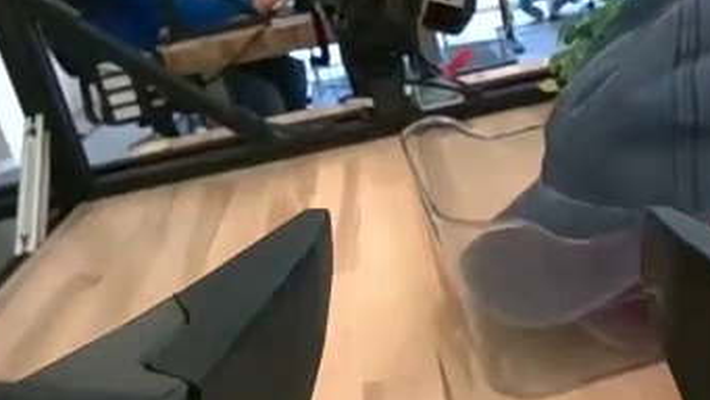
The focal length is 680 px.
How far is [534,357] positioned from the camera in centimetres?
37.0

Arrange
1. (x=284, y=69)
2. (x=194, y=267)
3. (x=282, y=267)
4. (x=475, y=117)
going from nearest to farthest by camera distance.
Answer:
(x=282, y=267) < (x=194, y=267) < (x=475, y=117) < (x=284, y=69)

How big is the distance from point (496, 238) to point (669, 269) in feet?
0.797

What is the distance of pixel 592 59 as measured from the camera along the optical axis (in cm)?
40.2

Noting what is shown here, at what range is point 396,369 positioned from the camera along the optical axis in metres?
0.396

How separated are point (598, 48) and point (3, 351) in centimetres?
47.1

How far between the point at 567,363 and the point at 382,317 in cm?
13.0

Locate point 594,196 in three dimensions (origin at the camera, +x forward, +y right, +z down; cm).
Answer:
(35.2, 12.8, -0.1)

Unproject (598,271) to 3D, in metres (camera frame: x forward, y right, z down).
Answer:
(0.321, 0.118, 0.035)

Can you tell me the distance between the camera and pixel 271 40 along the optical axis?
176.5 centimetres

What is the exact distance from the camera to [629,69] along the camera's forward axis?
346 millimetres

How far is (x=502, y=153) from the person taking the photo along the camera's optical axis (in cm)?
64.3

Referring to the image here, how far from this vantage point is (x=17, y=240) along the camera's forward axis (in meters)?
0.707

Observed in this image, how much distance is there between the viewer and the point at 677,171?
0.323 m

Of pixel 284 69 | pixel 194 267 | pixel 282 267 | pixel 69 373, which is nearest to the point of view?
pixel 69 373

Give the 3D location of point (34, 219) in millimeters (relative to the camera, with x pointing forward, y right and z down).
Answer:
(719, -315, 17)

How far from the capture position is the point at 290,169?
74.2cm

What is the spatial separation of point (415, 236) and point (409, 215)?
3.7cm

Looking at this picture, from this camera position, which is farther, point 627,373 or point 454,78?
point 454,78

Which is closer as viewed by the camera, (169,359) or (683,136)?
(169,359)

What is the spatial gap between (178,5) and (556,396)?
1.825 meters

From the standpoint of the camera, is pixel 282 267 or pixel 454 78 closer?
pixel 282 267

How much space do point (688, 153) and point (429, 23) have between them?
306 mm
